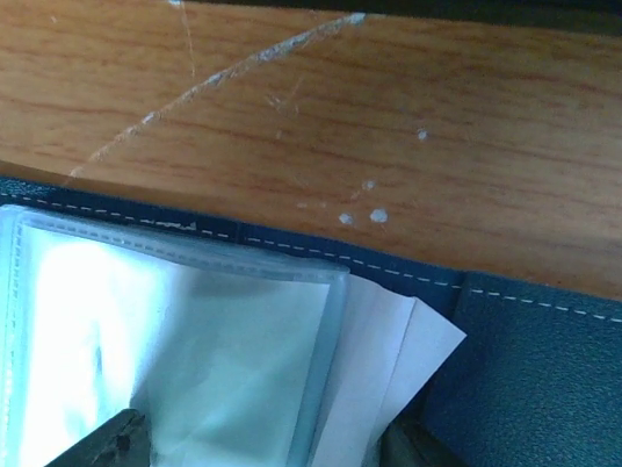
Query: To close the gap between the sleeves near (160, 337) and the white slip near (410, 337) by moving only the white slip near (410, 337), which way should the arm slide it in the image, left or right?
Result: left
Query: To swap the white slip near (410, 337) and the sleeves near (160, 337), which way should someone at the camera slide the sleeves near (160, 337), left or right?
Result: right
